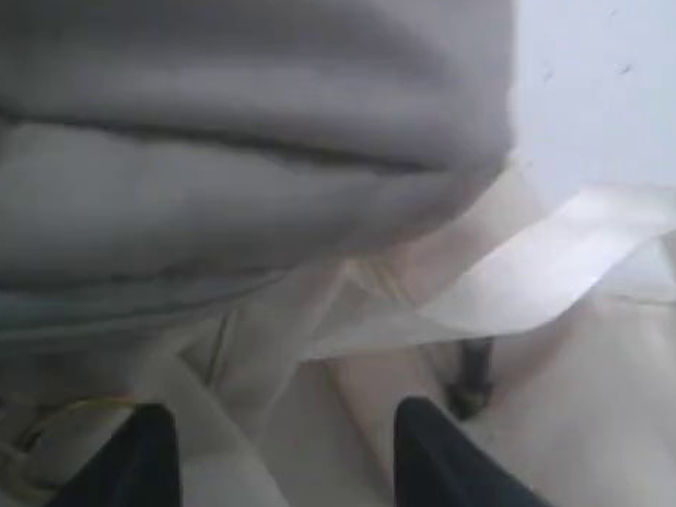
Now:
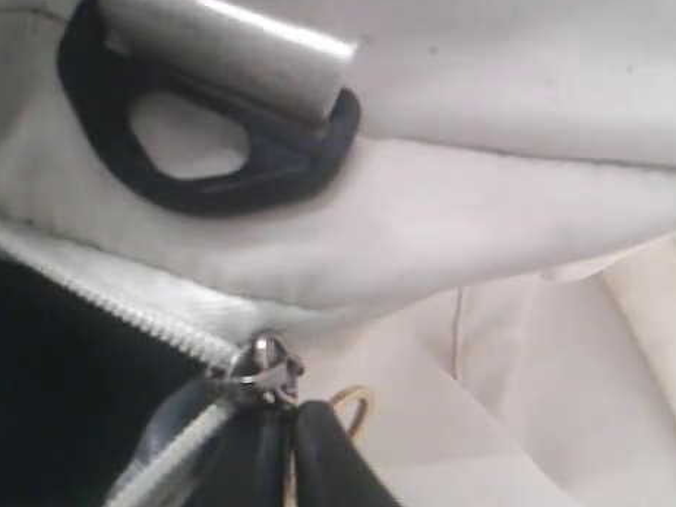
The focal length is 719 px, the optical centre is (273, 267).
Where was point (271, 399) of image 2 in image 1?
moved
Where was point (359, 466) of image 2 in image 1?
on the gripper
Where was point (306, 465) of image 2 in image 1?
on the gripper
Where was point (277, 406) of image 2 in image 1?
on the gripper
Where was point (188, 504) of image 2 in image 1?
on the gripper
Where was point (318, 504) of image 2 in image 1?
on the gripper
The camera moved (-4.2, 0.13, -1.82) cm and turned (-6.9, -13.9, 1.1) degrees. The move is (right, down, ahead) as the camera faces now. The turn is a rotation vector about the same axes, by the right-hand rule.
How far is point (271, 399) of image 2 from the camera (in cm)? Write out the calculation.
In image 1: it moved, so can't triangulate
Depth by eye ~ 11.2 cm
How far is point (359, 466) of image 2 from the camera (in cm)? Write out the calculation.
In image 1: it moves with the camera, so can't triangulate
Depth by eye ~ 9.4 cm
